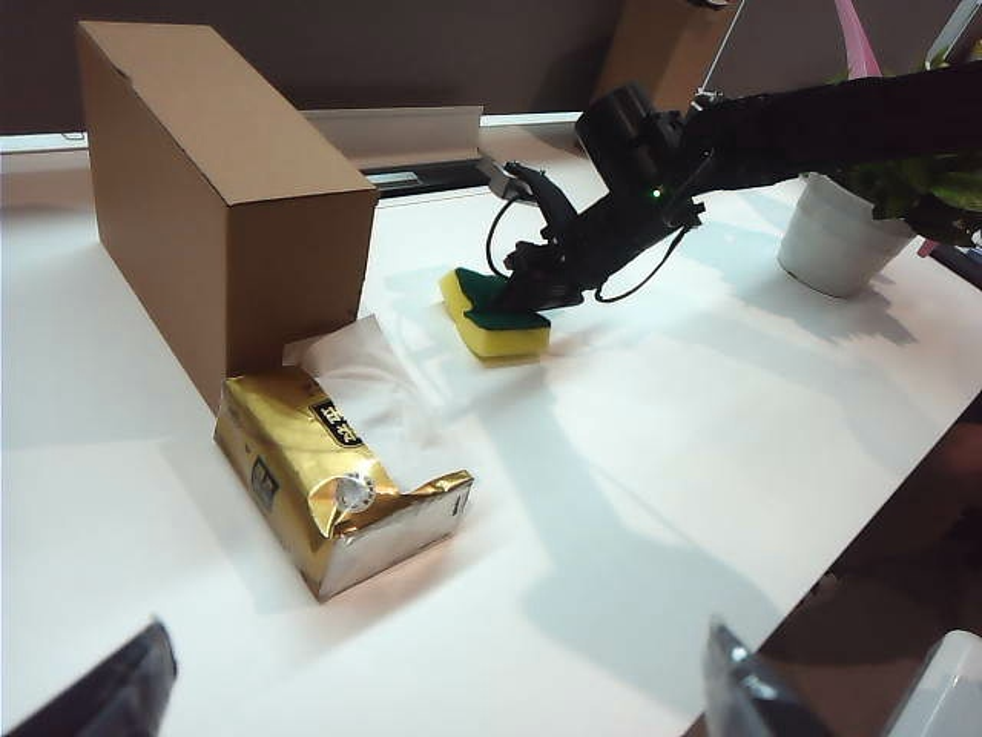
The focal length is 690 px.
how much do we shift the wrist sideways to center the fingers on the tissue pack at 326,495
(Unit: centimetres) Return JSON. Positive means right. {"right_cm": -9.1}
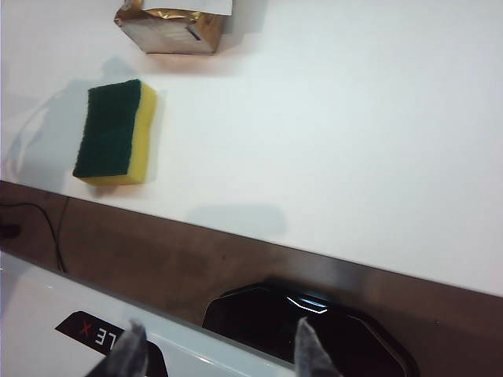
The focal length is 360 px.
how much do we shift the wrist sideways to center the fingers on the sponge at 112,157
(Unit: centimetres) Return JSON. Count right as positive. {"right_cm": -13.8}
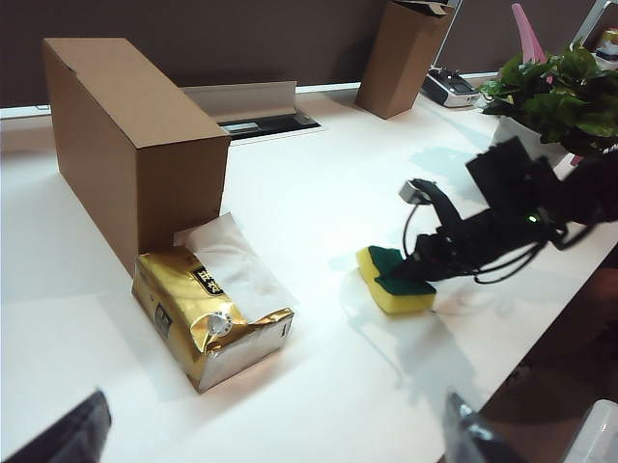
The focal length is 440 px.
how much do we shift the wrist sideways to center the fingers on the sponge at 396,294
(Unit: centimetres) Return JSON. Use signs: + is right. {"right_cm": 10.1}
